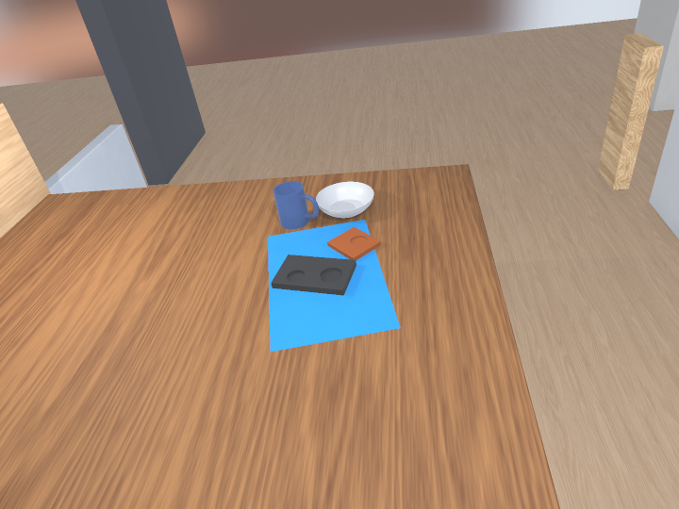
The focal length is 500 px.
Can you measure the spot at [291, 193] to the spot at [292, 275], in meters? ~0.24 m
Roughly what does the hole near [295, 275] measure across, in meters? ~0.04 m
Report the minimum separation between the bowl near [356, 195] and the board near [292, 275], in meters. ~0.13 m
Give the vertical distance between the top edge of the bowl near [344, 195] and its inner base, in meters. ~0.03 m
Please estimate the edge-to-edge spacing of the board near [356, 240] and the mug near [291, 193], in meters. ~0.08 m
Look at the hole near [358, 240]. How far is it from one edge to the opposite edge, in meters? ~0.04 m
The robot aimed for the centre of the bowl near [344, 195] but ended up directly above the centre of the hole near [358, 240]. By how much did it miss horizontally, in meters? ~0.14 m
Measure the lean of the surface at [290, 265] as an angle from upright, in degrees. ~90 deg
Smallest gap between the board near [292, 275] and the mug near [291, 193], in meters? ~0.11 m
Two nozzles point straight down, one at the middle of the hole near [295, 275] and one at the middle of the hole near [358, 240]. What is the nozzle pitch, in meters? ~0.16 m
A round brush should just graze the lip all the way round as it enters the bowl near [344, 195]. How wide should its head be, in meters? ~0.13 m
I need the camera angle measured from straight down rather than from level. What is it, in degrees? ~54 deg
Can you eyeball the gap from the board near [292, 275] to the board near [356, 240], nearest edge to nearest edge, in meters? ~0.01 m
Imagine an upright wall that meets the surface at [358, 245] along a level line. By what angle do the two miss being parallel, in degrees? ~84 deg
